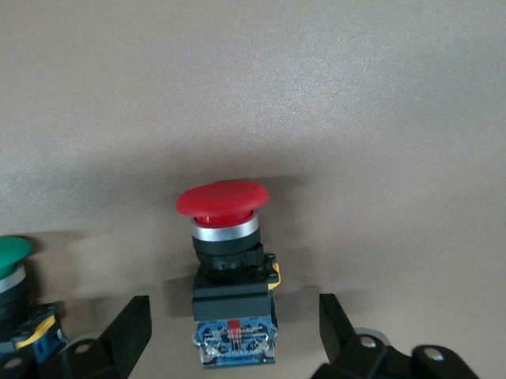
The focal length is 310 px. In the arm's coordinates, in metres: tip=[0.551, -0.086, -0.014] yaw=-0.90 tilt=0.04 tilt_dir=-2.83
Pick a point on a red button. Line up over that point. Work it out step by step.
Red button: at (220, 204)
Spot straight below the gripper: (234, 301)
Offset right in the image ≈ -0.002 m
Offset up in the image ≈ 0.059 m
Image right, in the arm's axes = (cos(yaw), sin(yaw)) = (cos(-0.90), sin(-0.90)) = (0.622, -0.783)
Image up, in the arm's axes = (-sin(yaw), cos(yaw)) = (0.783, 0.622)
Move = offset right · image right + offset up · image up = -0.002 · (0.622, -0.783) + 0.059 · (0.783, 0.622) = (0.045, 0.038) m
Goal = tip + move = (0.551, -0.086) + (0.045, 0.038) = (0.596, -0.048) m
Length of the move = √(0.045² + 0.038²) = 0.059 m
Lined up before moving (within 0.02 m)? 0.059 ≥ 0.02, so no
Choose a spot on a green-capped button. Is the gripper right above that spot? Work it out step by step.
Green-capped button: at (14, 248)
Spot straight below the gripper: (234, 301)
Offset right in the image ≈ -0.100 m
Offset up in the image ≈ 0.038 m
Image right, in the arm's axes = (cos(yaw), sin(yaw)) = (cos(-0.90), sin(-0.90)) = (0.622, -0.783)
Image up, in the arm's axes = (-sin(yaw), cos(yaw)) = (0.783, 0.622)
Move = offset right · image right + offset up · image up = -0.100 · (0.622, -0.783) + 0.038 · (0.783, 0.622) = (-0.032, 0.102) m
Goal = tip + move = (0.551, -0.086) + (-0.032, 0.102) = (0.519, 0.016) m
Length of the move = √((-0.032)² + 0.102²) = 0.107 m
Lined up (within 0.02 m)? 0.107 ≥ 0.02, so no
